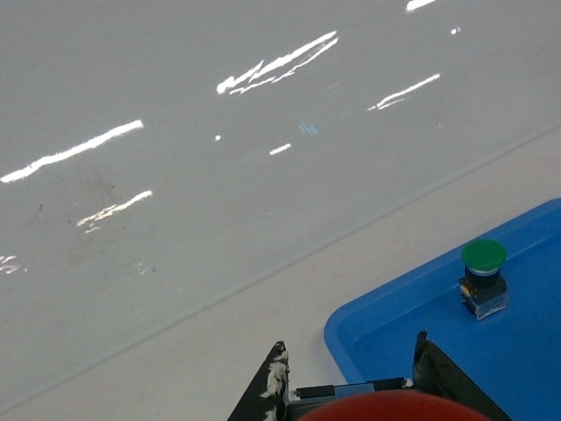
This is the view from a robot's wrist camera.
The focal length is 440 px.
Q: Any idea how wide the green button is?
A: Approx. 3.7 centimetres
Q: What is the distance between the camera and the green button?
A: Approx. 39.0 centimetres
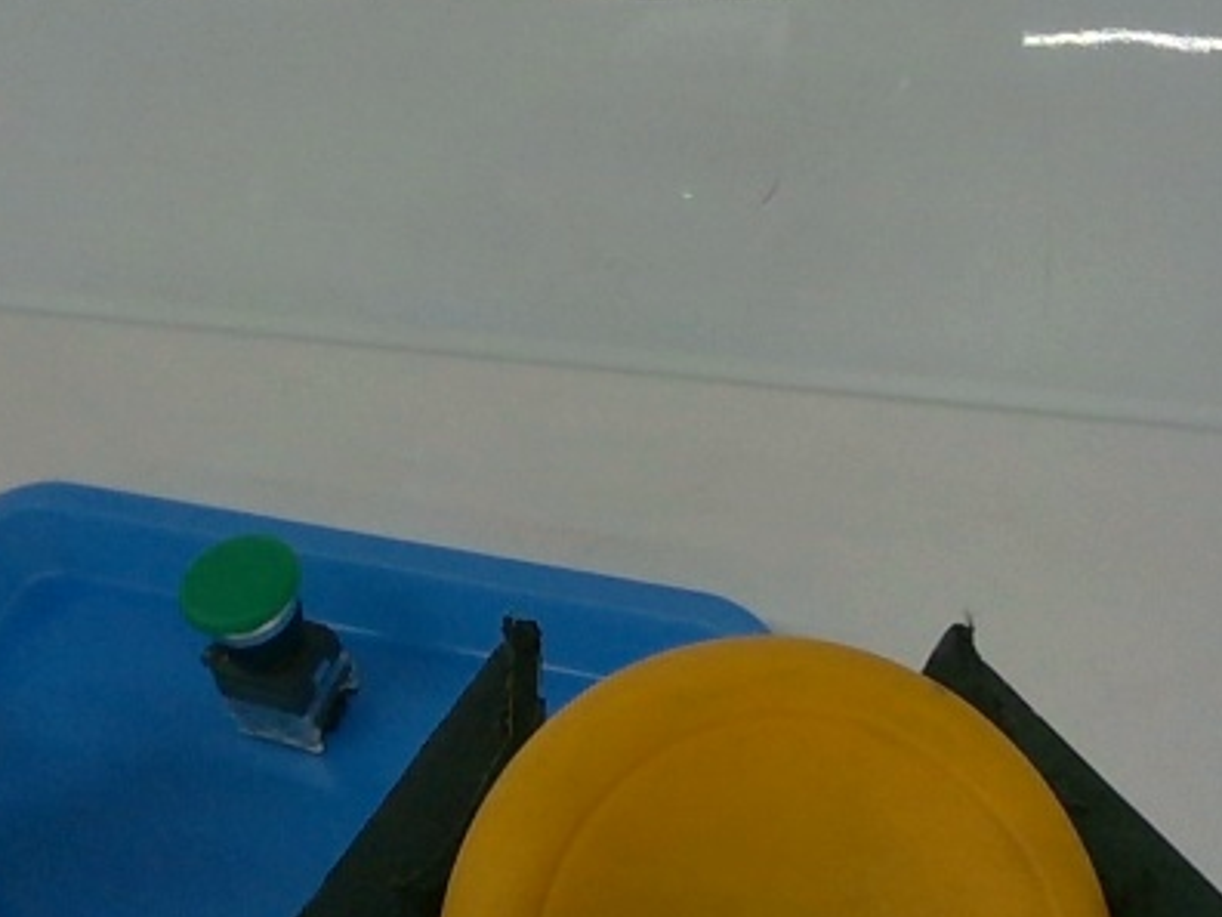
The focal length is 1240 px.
Q: What is the distance between the camera and the yellow button at x=766, y=881?
A: Approx. 6.6 centimetres
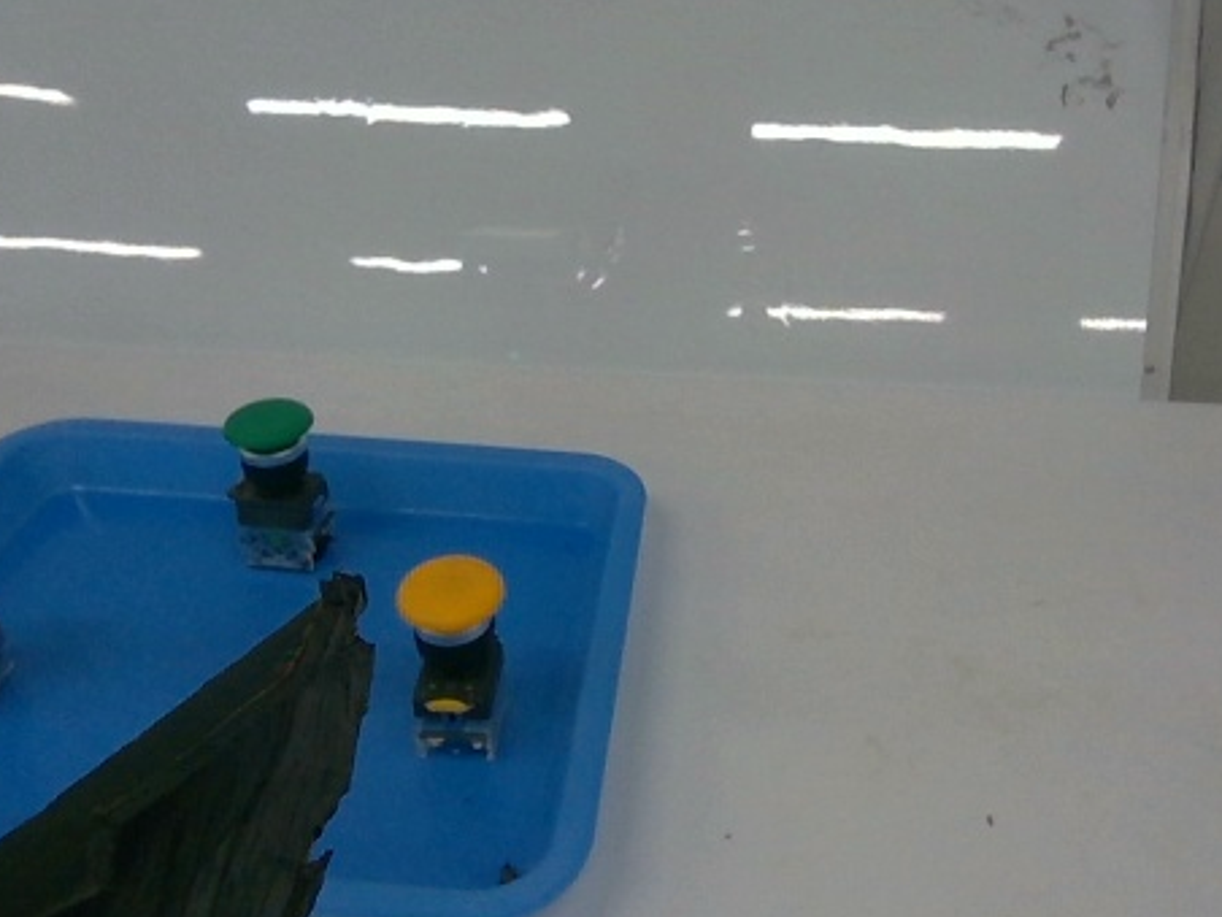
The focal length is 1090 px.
Q: What is the distance between the camera and the yellow button at x=452, y=593?
A: Approx. 39.1 centimetres
